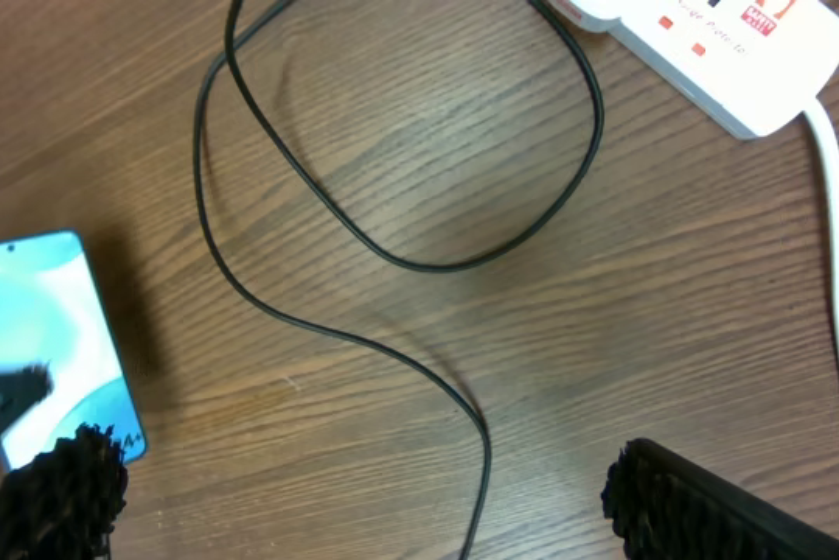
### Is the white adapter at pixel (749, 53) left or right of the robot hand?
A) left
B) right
B

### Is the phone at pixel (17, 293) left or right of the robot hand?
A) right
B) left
B

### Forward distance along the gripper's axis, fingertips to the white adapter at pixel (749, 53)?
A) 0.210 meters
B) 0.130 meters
A

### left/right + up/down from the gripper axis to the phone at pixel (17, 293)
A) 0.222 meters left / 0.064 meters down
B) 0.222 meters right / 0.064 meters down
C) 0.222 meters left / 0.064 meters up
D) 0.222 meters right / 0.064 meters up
A

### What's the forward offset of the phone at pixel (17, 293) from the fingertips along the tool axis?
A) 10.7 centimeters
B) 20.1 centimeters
B

